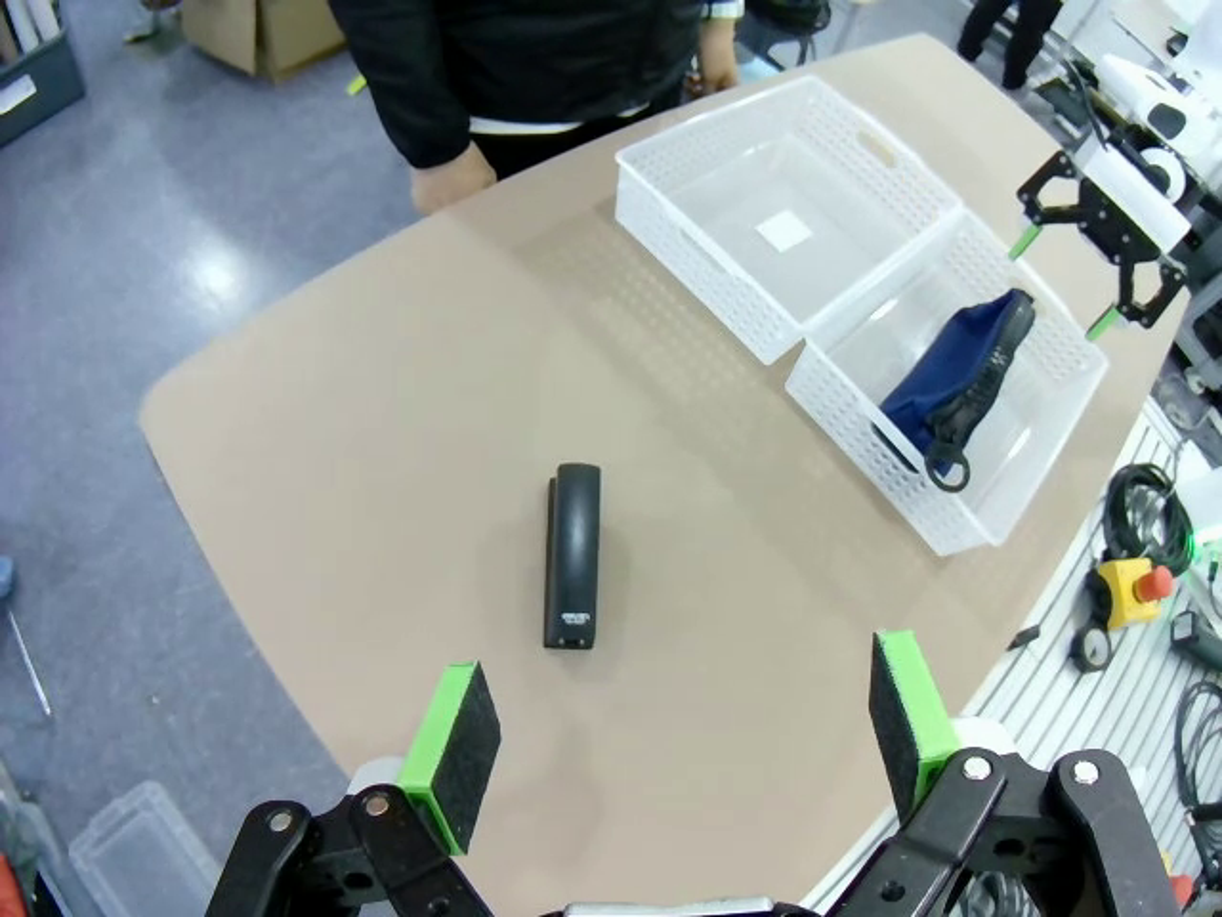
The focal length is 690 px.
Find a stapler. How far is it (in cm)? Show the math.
Pixel: (571, 556)
Endpoints: (569, 649), (575, 463)
Span in pixels = √((575 - 569)² + (649 - 463)²) = 186 px
True span ≈ 11.6 cm
Depth = focal length · true span / span in pixels = 690 · 11.6 / 186 = 43.0 cm
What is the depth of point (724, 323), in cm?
56.9
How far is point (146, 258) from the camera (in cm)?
151.8
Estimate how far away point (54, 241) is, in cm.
149.0
